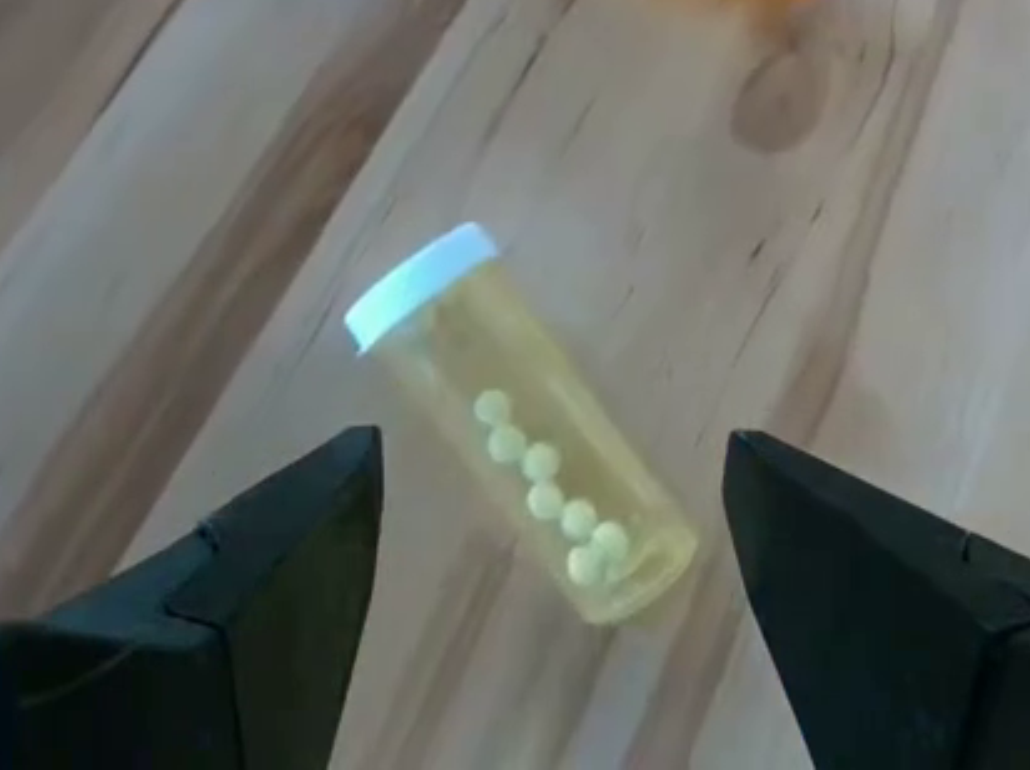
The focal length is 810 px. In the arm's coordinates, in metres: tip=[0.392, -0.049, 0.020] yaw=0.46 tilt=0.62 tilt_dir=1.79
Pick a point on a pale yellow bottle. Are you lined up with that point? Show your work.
Pale yellow bottle: at (445, 322)
Spot straight below the gripper: (537, 479)
Offset right in the picture ≈ -0.016 m
Offset up in the picture ≈ 0.025 m
Picture right, in the arm's axes = (cos(yaw), sin(yaw)) = (cos(0.46), sin(0.46)) = (0.896, 0.444)
Picture up, in the arm's axes = (-sin(yaw), cos(yaw)) = (-0.444, 0.896)
Move = offset right * picture right + offset up * picture up = -0.016 * (0.896, 0.444) + 0.025 * (-0.444, 0.896) = (-0.025, 0.015) m
New position = tip + move = (0.392, -0.049) + (-0.025, 0.015) = (0.367, -0.034) m
Distance to move = sqrt((-0.025)^2 + 0.015^2) = 0.029 m
Lined up (within 0.02 m)? 0.029 >= 0.02, so no
